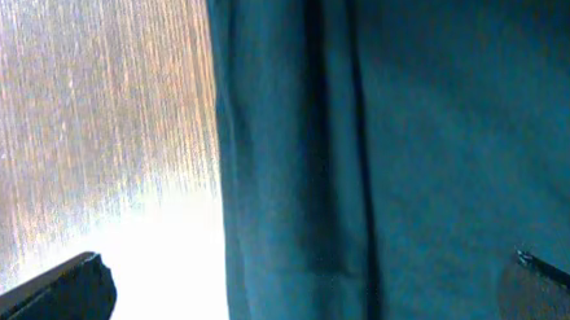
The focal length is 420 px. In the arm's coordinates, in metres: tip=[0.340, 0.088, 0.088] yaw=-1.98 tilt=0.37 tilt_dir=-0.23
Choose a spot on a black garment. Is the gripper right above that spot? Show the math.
Black garment: pixel (464, 118)
Going straight down, the gripper lands at: (318, 188)
Offset right in the picture ≈ 0.064 m
Offset up in the picture ≈ 0.032 m
Picture right, in the arm's axes = (cos(yaw), sin(yaw)) = (cos(-1.98), sin(-1.98)) = (-0.398, -0.917)
Picture up, in the arm's axes = (-sin(yaw), cos(yaw)) = (0.917, -0.398)
Move = offset right × picture right + offset up × picture up = 0.064 × (-0.398, -0.917) + 0.032 × (0.917, -0.398) = (0.004, -0.071) m
Goal = tip + move = (0.340, 0.088) + (0.004, -0.071) = (0.344, 0.017) m
Distance to move = √(0.004² + (-0.071)²) = 0.071 m
Lined up (within 0.02 m)? 0.071 ≥ 0.02, so no
